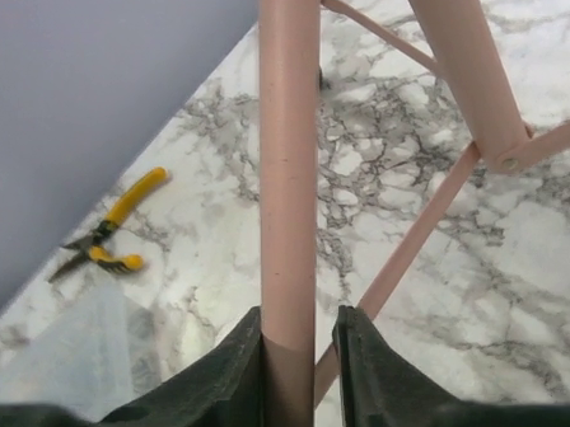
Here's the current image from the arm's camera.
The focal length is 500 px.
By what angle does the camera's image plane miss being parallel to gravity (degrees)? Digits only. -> 37
